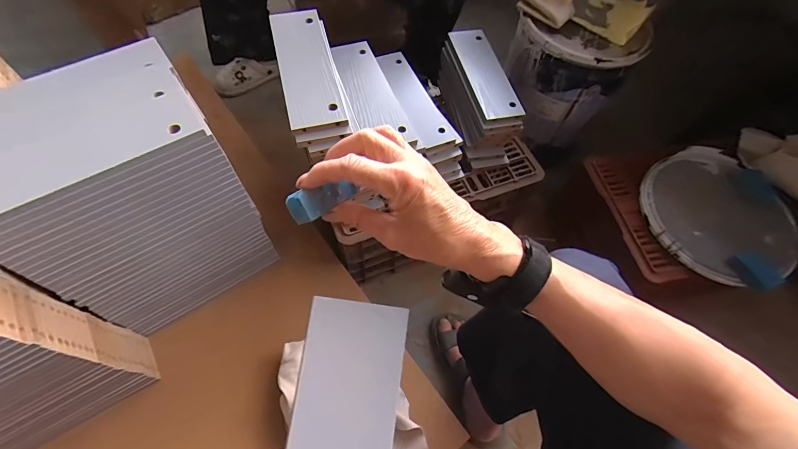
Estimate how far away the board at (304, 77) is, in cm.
59.1
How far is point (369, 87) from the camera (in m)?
0.67
